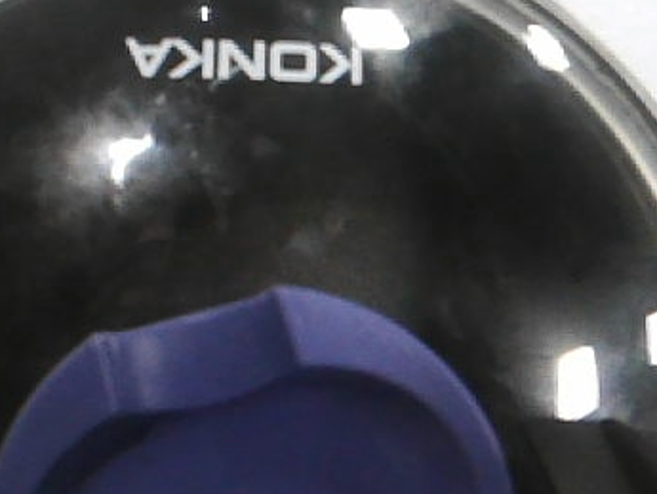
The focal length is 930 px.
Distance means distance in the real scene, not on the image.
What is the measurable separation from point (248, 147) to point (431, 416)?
2.35 inches

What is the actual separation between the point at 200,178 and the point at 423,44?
4.0 centimetres

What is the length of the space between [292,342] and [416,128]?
0.060 m

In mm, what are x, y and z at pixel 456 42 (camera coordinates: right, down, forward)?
(19, -31, 145)

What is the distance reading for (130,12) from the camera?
140mm

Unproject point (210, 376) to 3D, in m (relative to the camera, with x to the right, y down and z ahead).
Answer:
(-0.012, 0.013, 0.095)

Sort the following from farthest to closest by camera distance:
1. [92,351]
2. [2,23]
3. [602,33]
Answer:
[602,33]
[2,23]
[92,351]

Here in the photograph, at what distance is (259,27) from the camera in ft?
0.463

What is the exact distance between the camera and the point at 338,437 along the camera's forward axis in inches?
3.78

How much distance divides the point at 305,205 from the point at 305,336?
5.0cm

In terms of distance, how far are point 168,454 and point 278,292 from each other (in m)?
0.020

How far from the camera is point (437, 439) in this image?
0.097 meters

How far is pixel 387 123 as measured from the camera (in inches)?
5.68

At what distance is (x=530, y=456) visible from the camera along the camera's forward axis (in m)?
0.103

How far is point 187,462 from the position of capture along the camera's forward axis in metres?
0.094

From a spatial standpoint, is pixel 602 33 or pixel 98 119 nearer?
pixel 98 119

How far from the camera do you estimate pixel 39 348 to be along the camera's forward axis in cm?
14.2

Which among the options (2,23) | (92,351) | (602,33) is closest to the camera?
(92,351)

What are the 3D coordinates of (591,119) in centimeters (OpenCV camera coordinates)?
(4.0, -1.9, 14.8)

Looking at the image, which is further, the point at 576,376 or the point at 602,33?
the point at 602,33

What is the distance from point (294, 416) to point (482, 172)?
0.215 feet

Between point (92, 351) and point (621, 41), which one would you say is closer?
point (92, 351)

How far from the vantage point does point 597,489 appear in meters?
0.097
